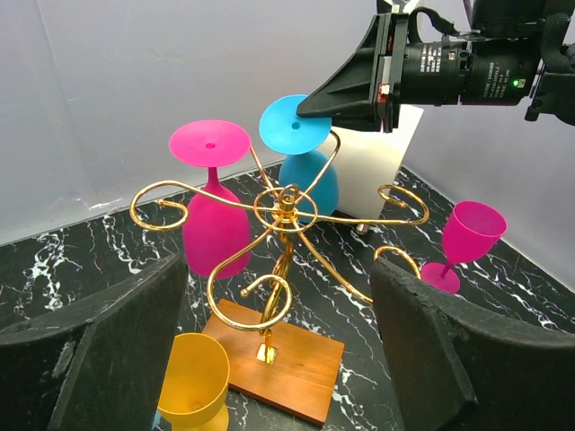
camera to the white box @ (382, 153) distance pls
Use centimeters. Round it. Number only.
59
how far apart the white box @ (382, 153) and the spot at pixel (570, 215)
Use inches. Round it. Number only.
17
